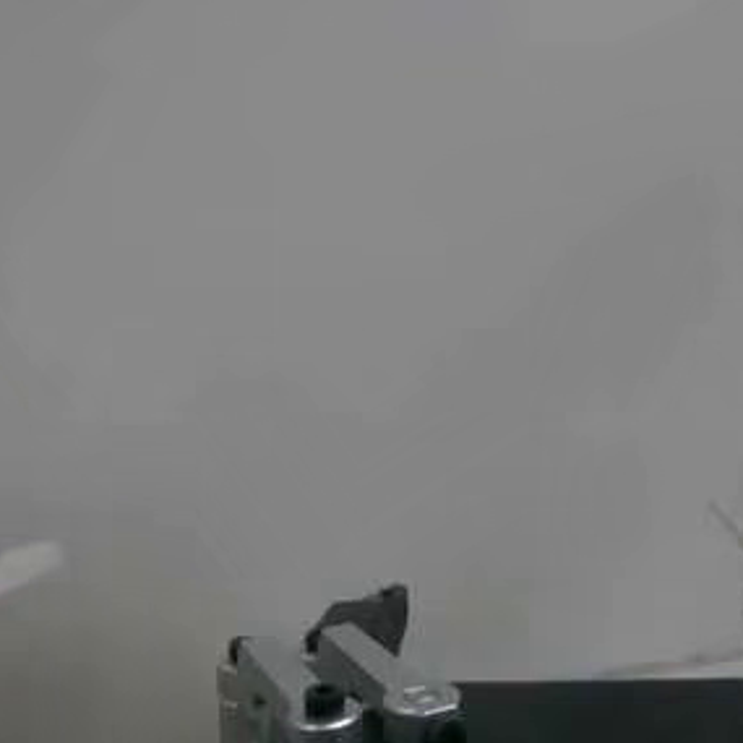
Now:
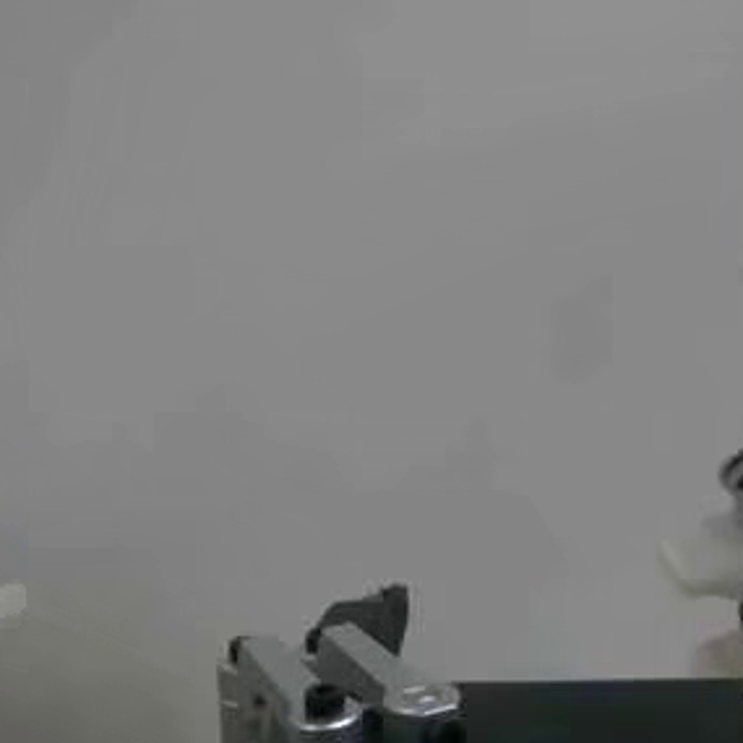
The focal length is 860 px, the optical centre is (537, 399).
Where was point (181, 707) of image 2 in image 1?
[212, 669]
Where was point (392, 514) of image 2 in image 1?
[425, 478]
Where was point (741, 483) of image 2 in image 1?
out of view
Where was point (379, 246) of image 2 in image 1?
[414, 204]
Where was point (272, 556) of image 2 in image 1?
[304, 519]
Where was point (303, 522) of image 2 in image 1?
[336, 485]
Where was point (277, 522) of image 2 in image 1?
[309, 484]
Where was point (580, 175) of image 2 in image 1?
[620, 131]
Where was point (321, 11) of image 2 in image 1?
out of view
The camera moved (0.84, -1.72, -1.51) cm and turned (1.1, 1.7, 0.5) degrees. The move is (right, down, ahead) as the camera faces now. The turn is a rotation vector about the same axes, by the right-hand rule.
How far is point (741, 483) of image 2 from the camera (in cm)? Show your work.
Match in image 1: out of view, so can't triangulate
Estimated depth ≈ 43.9 cm
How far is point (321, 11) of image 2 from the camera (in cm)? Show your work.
Match in image 1: out of view, so can't triangulate
Estimated depth ≈ 68.0 cm
